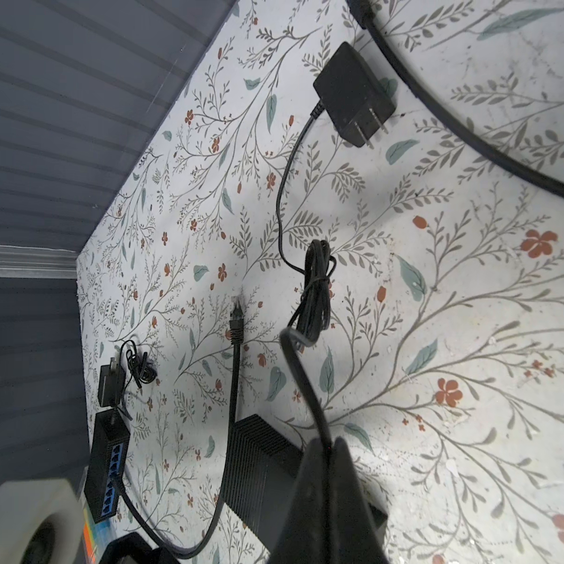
If the robot picked up the black box seen at [111, 431], it would carry it to the small black plug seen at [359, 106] by moving it to the right in the frame.
Vertical direction in the photo, the small black plug to the black box seen at [111, 431]: down.
The depth of the black box seen at [111, 431] relative to the small black plug, from the camera's perspective: farther.
